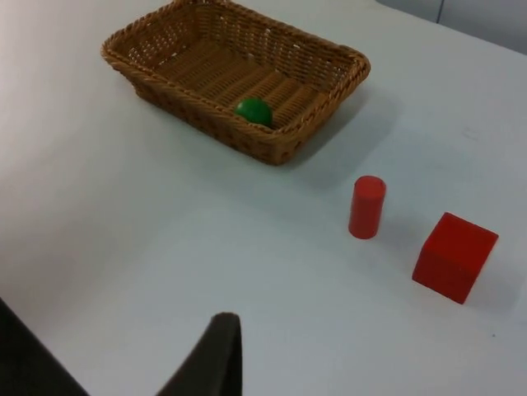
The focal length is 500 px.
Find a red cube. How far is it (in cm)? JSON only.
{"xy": [454, 257], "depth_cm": 40.5}
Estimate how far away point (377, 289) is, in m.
0.45
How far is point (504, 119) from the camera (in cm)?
59.5
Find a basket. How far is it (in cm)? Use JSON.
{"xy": [240, 78], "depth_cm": 65.7}
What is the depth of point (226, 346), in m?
0.10
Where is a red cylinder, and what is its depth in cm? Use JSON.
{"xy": [367, 207], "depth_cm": 45.2}
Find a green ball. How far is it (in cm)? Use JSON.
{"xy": [253, 111], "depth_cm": 54.0}
